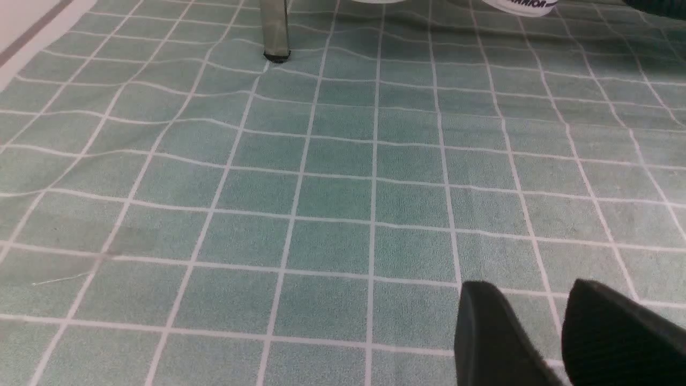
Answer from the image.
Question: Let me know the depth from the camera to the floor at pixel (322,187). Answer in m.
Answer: Approximately 0.318 meters.

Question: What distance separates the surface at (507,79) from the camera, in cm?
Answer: 42.4 centimeters from the camera.

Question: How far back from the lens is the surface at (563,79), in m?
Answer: Approximately 0.431 meters.

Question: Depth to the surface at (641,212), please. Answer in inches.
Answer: It's roughly 12.5 inches from the lens.

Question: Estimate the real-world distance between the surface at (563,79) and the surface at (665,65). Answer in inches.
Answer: It's about 4.5 inches.

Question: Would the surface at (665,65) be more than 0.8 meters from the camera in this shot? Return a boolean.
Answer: False

